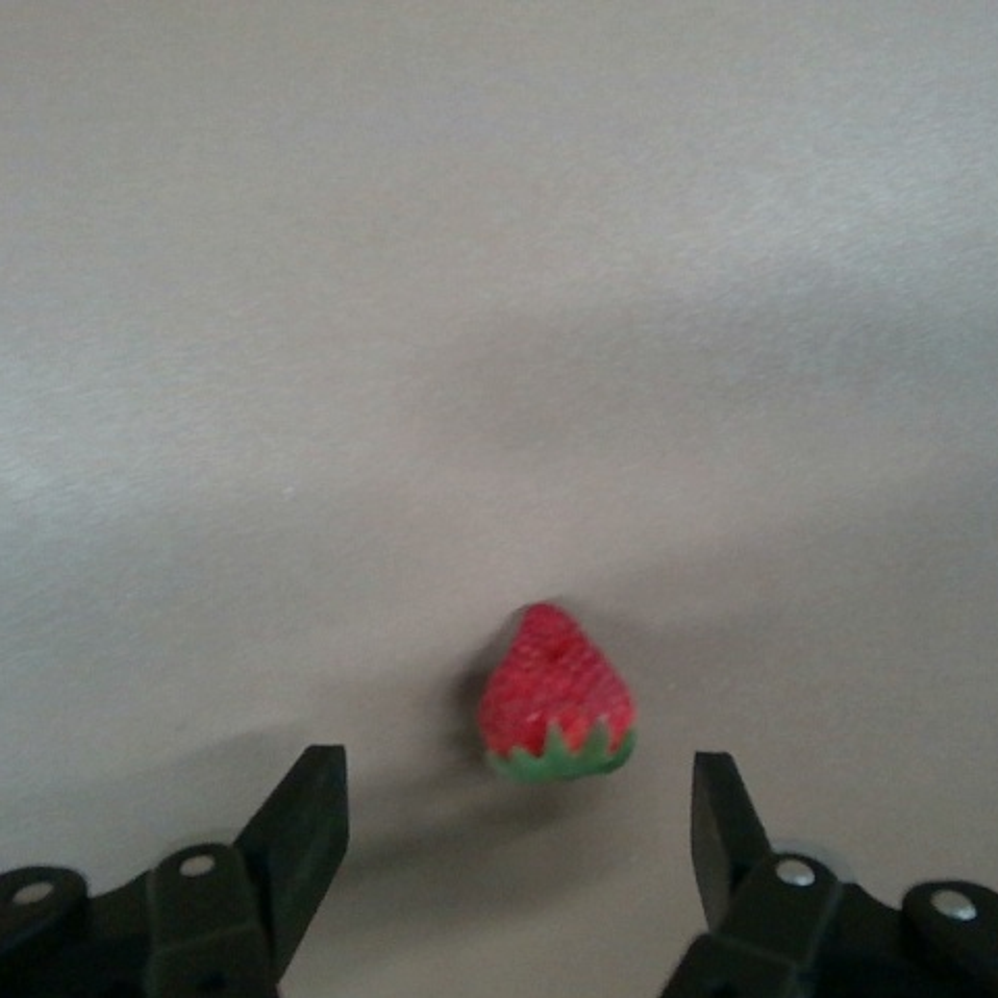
[INFO] object width the strawberry: 3 cm
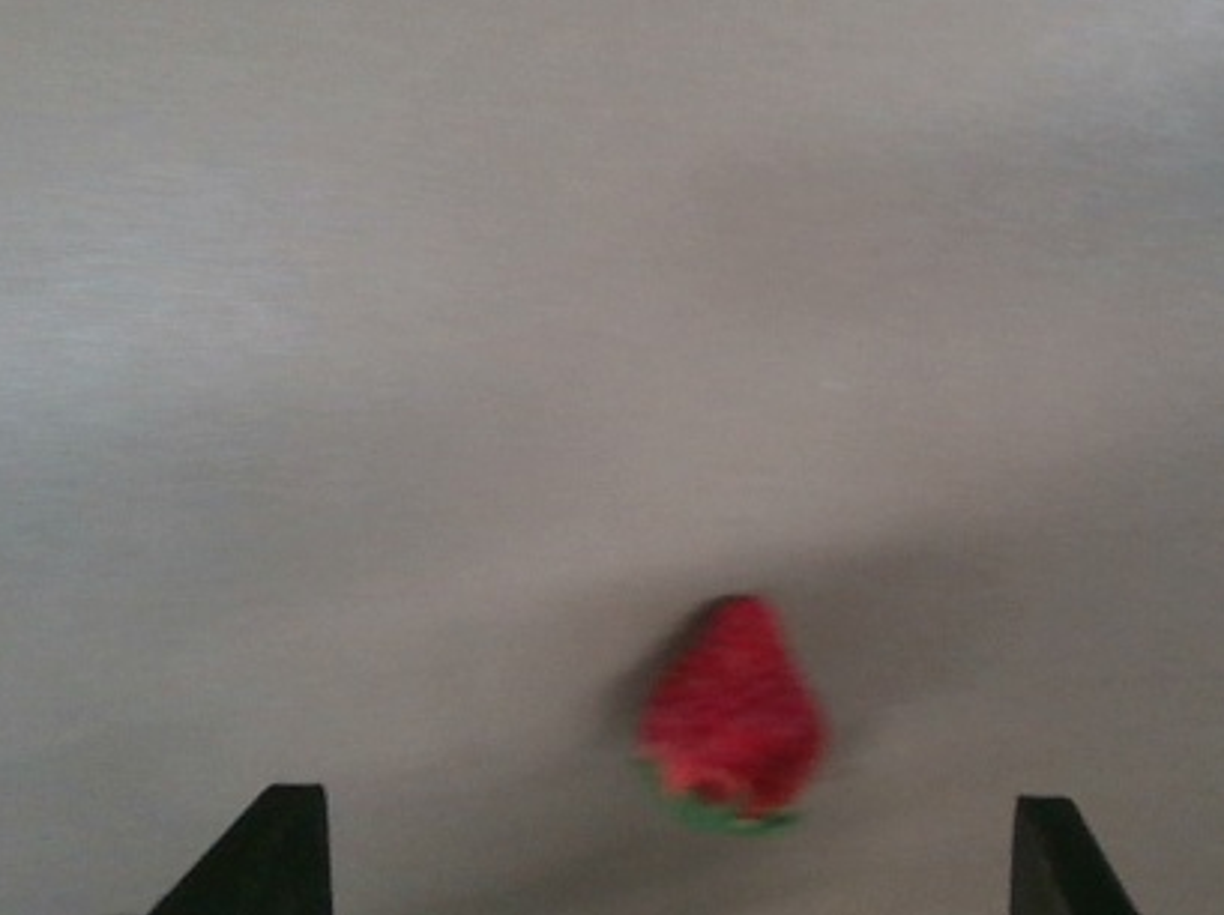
[INFO] object width the red strawberry: 3 cm
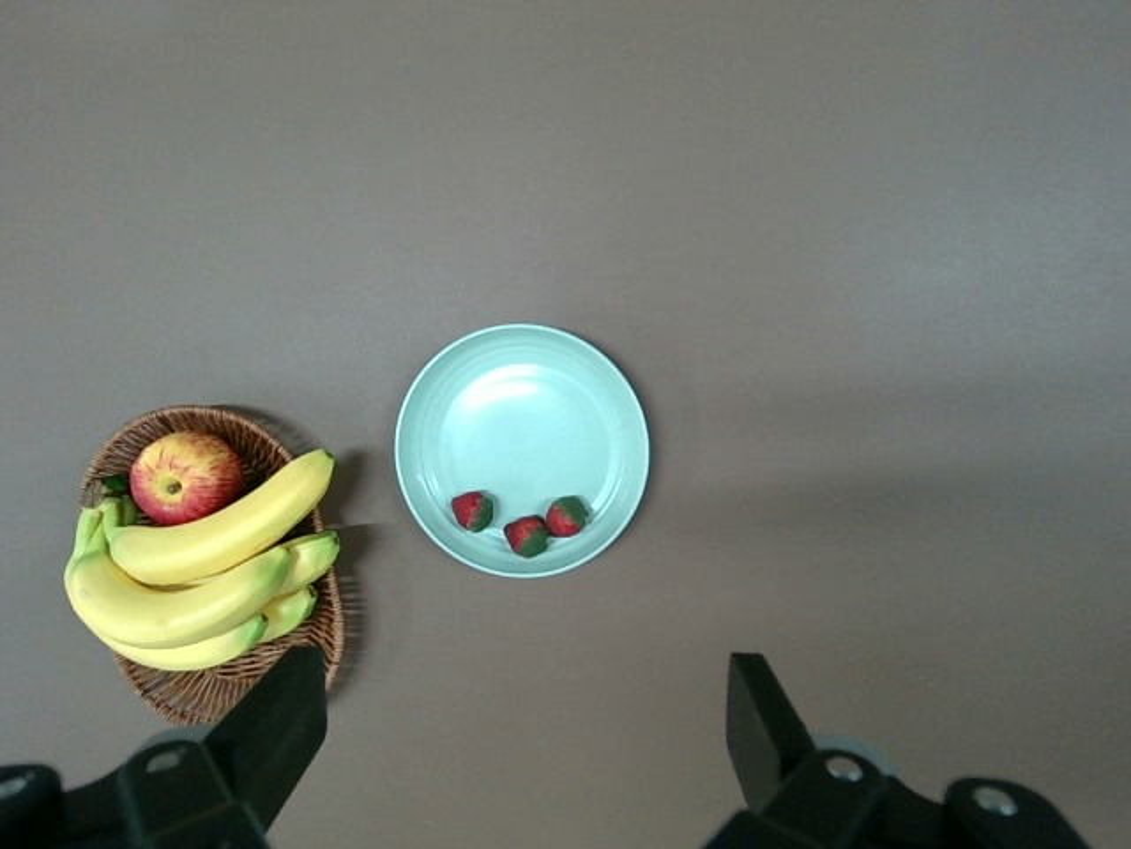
[INFO] object width the plate: 20 cm
